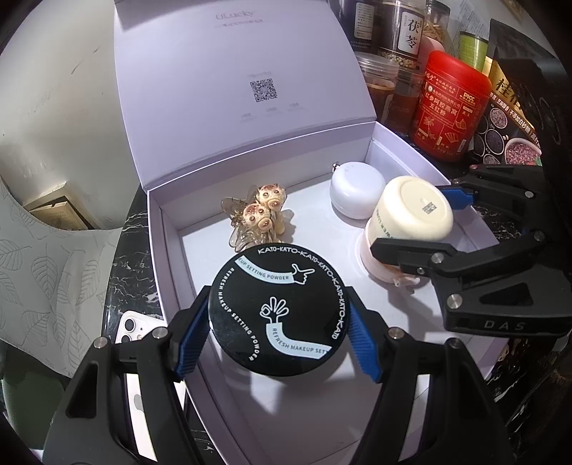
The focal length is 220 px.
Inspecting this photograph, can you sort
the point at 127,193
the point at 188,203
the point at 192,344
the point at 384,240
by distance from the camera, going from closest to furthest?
1. the point at 192,344
2. the point at 384,240
3. the point at 188,203
4. the point at 127,193

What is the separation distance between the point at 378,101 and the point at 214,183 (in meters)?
0.192

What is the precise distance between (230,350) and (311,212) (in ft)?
0.457

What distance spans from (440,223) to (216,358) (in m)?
0.167

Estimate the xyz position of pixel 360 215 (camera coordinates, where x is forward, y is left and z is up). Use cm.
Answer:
(17.1, -6.7, 1.1)

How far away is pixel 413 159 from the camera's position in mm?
167

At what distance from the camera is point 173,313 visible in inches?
4.03

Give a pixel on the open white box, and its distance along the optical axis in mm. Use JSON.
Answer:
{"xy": [172, 258], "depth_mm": 140}

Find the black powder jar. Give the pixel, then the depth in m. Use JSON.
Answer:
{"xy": [277, 309], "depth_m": 0.093}

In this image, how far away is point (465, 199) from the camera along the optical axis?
0.371 feet

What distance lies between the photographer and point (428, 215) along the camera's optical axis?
0.355 ft

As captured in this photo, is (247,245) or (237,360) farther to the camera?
(247,245)

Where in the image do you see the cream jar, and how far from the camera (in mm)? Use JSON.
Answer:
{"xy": [410, 210], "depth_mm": 110}

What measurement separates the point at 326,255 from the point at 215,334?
0.360 feet

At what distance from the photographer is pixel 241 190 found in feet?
0.599

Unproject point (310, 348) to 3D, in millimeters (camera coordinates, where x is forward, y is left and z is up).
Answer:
(83, -14, -51)

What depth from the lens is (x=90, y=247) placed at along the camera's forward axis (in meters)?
0.494

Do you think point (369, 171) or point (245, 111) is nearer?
point (245, 111)

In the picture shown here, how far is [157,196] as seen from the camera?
14.6 centimetres

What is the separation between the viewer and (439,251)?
3.55 inches
